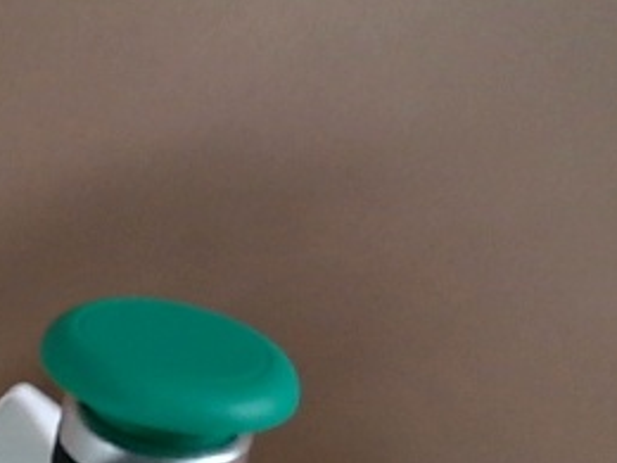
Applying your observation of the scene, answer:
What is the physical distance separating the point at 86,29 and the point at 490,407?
0.231 m

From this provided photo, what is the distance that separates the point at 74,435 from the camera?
0.429ft

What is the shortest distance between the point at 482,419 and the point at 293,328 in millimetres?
91

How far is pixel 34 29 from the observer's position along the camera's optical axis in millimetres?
358

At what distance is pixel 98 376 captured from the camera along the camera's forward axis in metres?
0.129

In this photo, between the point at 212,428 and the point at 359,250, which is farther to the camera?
the point at 359,250

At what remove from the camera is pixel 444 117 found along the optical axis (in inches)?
14.89

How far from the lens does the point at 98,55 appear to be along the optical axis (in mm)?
362

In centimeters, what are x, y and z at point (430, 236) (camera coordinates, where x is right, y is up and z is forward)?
(4.9, -0.2, 38.8)

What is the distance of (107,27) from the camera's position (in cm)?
36.0

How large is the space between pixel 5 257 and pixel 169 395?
0.891ft

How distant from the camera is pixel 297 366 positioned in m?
0.395

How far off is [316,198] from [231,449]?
9.92 inches

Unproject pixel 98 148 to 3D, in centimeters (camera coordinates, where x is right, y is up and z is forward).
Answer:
(-8.6, 3.4, 37.0)

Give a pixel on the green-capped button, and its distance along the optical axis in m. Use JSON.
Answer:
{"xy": [167, 362], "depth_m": 0.134}

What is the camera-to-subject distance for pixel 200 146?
1.224 ft

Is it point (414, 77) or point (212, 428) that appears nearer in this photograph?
point (212, 428)

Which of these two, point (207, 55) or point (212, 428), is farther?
point (207, 55)
